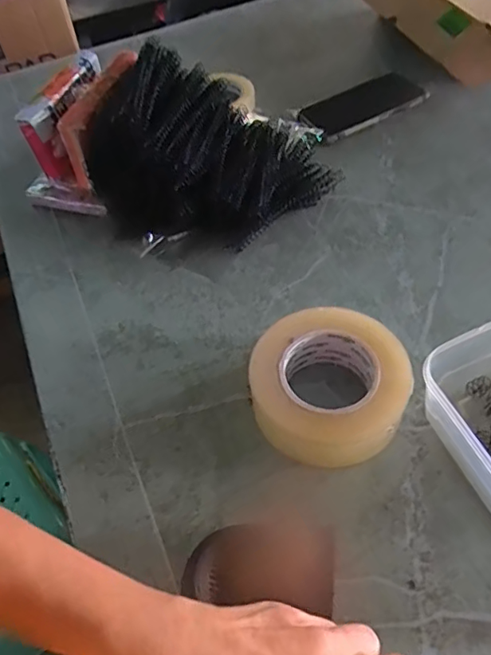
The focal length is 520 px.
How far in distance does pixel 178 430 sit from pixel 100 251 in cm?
26.6

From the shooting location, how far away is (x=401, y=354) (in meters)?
0.428

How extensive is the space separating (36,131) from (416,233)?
1.512ft

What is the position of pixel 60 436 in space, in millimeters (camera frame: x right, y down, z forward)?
(-170, 100, 479)

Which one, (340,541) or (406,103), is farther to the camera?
(406,103)

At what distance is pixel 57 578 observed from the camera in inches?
10.37

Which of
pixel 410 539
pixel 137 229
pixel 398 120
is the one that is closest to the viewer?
pixel 410 539

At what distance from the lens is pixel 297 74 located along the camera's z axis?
0.992m

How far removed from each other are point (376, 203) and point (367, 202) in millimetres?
12

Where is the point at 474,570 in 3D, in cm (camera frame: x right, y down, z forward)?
(16.9, 17.9, 38.5)

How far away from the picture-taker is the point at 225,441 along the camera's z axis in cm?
46.4

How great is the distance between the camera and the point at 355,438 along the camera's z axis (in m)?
0.412

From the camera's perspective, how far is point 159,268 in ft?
1.971

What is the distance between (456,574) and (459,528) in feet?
0.110

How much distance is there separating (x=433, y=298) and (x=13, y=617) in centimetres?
45.7

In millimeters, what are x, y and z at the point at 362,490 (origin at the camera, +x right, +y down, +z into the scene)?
(95, 132, 424)

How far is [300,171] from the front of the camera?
0.655 m

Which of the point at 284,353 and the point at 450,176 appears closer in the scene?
the point at 284,353

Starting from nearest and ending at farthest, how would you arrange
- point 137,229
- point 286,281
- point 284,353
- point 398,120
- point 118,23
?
1. point 284,353
2. point 286,281
3. point 137,229
4. point 398,120
5. point 118,23

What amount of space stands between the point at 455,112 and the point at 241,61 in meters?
0.416

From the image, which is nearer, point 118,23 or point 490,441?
point 490,441

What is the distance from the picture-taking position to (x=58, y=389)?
0.512 metres

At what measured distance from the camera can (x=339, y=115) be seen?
753 millimetres
